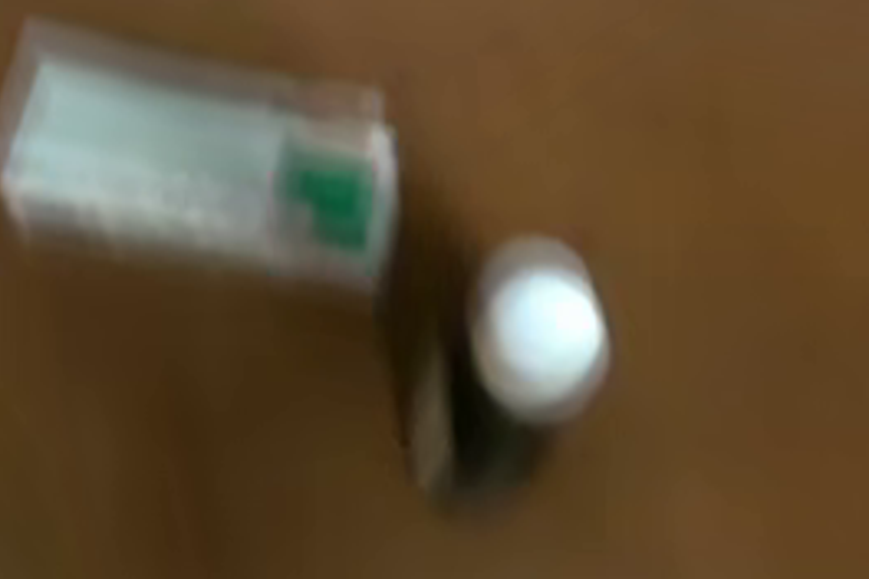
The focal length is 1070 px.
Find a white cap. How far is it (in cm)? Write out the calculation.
Position in the image: (538, 337)
Edge pixels: (472, 330), (604, 330)
Apparent size = 604 - 472 = 132 px
Actual size: about 3.3 cm
Distance = focal length * actual size / apparent size = 1070 * 3.3 / 132 = 26.8 cm
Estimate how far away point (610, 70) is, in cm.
43.9
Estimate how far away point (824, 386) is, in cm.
40.5
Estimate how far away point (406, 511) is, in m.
0.35
